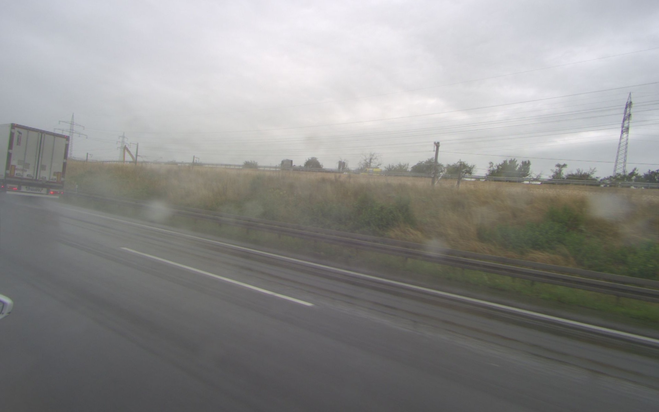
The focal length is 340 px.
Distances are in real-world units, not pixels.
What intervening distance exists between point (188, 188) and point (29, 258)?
10915 mm

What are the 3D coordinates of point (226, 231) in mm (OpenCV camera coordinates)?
(-5044, 763, 16387)

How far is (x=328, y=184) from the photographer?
76.0 ft

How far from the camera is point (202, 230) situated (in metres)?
17.2

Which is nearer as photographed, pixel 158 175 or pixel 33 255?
pixel 33 255

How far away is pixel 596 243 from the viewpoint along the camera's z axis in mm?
12594

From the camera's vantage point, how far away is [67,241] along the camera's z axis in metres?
19.3

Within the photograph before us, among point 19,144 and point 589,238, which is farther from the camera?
point 19,144

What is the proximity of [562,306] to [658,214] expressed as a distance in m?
9.29

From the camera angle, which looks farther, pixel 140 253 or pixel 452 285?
pixel 452 285

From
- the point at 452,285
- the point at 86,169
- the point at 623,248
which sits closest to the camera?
the point at 452,285

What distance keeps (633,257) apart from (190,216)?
19.1 m

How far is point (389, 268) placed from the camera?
39.3 ft

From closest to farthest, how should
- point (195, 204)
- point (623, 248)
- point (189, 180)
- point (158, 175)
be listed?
1. point (623, 248)
2. point (195, 204)
3. point (189, 180)
4. point (158, 175)

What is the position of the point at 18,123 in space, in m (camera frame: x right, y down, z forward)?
(-15.96, -4.49, 17.27)

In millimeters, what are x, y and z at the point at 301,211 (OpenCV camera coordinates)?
(-1668, -201, 18997)

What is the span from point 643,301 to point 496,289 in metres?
3.58

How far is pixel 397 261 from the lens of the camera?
40.3ft

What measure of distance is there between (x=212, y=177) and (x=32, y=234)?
42.8 ft

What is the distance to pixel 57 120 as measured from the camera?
734 inches

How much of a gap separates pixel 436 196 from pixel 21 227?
22.1 meters

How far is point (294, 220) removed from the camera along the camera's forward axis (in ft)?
59.6

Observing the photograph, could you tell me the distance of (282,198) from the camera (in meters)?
21.6
